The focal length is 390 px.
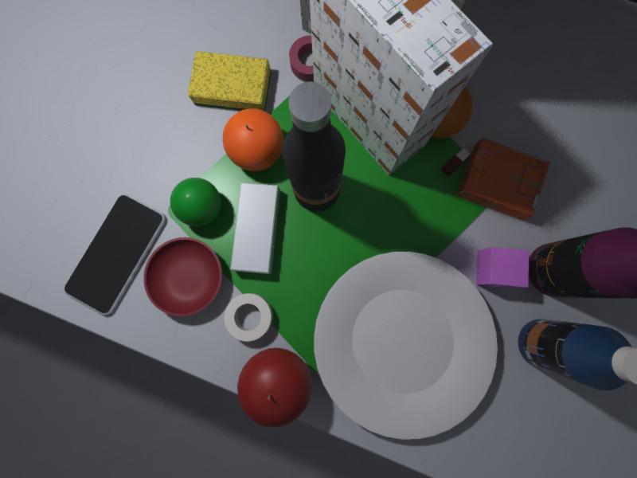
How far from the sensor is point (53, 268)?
49.4 centimetres

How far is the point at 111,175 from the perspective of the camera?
0.510 meters

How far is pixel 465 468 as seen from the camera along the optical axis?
1.489 feet

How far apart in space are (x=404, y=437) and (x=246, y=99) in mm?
448

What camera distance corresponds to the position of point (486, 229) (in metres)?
0.492

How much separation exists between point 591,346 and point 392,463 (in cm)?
86.9

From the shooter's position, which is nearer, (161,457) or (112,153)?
(112,153)

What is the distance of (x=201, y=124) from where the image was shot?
1.698 feet

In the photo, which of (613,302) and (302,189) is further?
(613,302)

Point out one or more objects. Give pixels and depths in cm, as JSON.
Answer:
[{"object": "box", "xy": [503, 179], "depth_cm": 47.1}, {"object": "plate", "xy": [405, 345], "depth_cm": 46.8}, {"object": "bowl", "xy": [182, 276], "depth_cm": 48.4}, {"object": "block", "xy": [502, 268], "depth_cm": 44.3}]

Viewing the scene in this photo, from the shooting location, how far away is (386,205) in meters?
0.496

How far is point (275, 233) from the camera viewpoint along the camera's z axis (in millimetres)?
486

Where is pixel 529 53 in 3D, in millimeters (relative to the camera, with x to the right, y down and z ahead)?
(285, -250, 524)

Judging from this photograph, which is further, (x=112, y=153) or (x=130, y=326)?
(x=112, y=153)

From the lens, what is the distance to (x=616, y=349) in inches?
13.50

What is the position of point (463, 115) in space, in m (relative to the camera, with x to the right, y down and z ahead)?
(0.169, -0.144, 0.454)

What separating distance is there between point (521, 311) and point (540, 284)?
0.041 meters

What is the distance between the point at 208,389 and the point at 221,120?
0.839m
